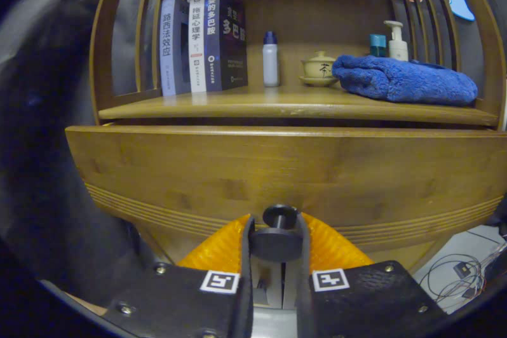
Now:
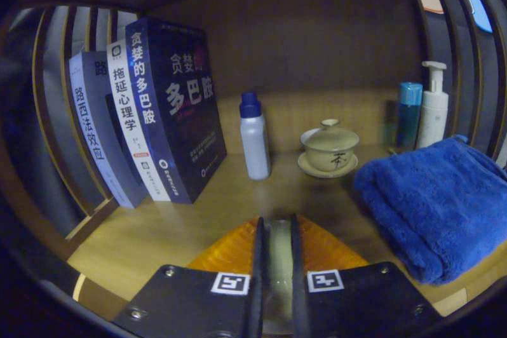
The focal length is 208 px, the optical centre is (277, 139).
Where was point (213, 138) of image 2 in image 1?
[241, 65]
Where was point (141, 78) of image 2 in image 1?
[211, 11]
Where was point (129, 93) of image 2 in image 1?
[201, 19]
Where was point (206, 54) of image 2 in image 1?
[243, 16]
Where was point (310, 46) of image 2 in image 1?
[312, 15]
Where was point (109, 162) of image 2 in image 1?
[173, 58]
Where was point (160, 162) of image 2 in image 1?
[209, 57]
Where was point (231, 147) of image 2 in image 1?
[252, 79]
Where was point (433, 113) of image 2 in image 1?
[395, 52]
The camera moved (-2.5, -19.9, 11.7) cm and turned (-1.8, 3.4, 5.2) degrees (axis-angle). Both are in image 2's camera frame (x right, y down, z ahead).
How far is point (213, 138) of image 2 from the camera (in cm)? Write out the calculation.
In image 1: (241, 65)
Lens distortion: too large to triangulate
Depth ≈ 31.8 cm
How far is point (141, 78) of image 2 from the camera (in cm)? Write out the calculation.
In image 1: (211, 11)
Lens distortion: too large to triangulate
Depth ≈ 17.3 cm
